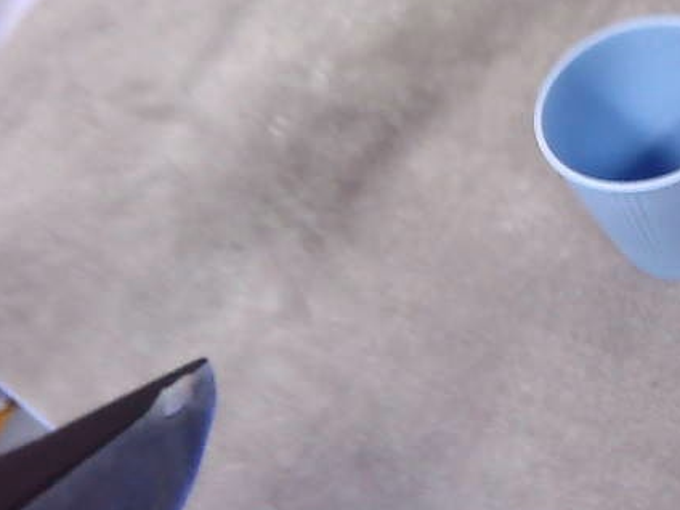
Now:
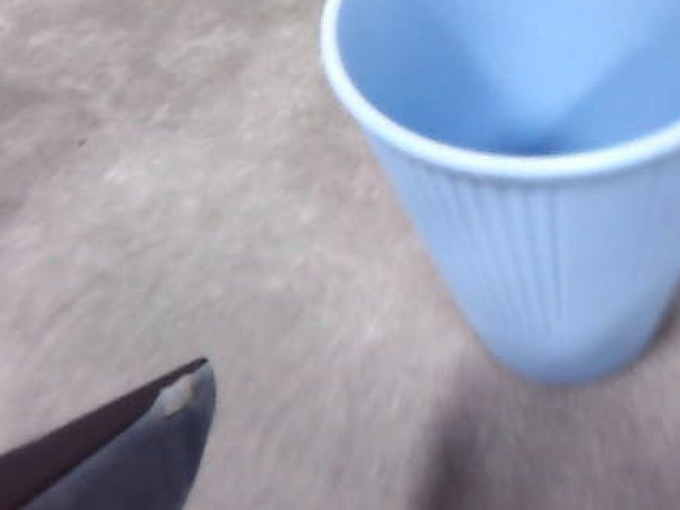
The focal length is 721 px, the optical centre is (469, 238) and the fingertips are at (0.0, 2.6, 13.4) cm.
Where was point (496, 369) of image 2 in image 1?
[635, 272]
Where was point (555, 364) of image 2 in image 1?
[667, 270]
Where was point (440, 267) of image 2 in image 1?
[596, 221]
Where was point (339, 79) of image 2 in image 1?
[543, 145]
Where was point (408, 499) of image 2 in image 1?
[586, 340]
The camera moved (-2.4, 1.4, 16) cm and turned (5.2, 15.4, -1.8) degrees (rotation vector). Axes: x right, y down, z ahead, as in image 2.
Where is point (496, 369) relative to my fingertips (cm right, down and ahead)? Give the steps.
Match in image 1: (635, 272)
Lens distortion: small
Without the rotation = (635, 272) rotated by (-5.2, -15.4, 1.8) degrees = (437, 339)
Shift in x = 437 - 496 = -59 px
Pixels from centre = 437 - 469 = -32 px
Depth = (focal length * move right - pixels from centre * move ahead) / shift = (721 * (-2.4) - (-32) * 16) / (-59) = (-1730.4 - (-512)) / (-59) = -1218.4 / (-59) = 20.7 cm
Right of the camera = (x - centre x) * depth / focal length = (496 - 469) * 20.7 / 721 = 0.8 cm
Down from the camera = (y - centre y) * depth / focal length = (369 - 238) * 20.7 / 721 = 3.8 cm
From the fingertips = (right, down, depth) - fingertips = (0.8, 3.8, 20.7) - (0.0, 2.6, 13.4) = (0.8, 1.2, 7.3) cm
Would closing now pinch that exact spot? no
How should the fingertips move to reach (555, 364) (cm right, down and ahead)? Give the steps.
Match in image 1: (667, 270)
Lens distortion: small
Without the rotation = (667, 270) rotated by (-5.2, -15.4, 1.8) degrees = (467, 337)
Shift in x = 467 - 555 = -88 px
Pixels from centre = 467 - 469 = -2 px
Depth = (focal length * move right - pixels from centre * move ahead) / shift = (721 * (-2.4) - (-2) * 16) / (-88) = (-1730.4 - (-32)) / (-88) = -1698.4 / (-88) = 19.3 cm
Right of the camera = (x - centre x) * depth / focal length = (555 - 469) * 19.3 / 721 = 2.3 cm
Down from the camera = (y - centre y) * depth / focal length = (364 - 238) * 19.3 / 721 = 3.4 cm
From the fingertips = (right, down, depth) - fingertips = (2.3, 3.4, 19.3) - (0.0, 2.6, 13.4) = (2.3, 0.8, 5.9) cm
Would closing now pinch that exact spot? no
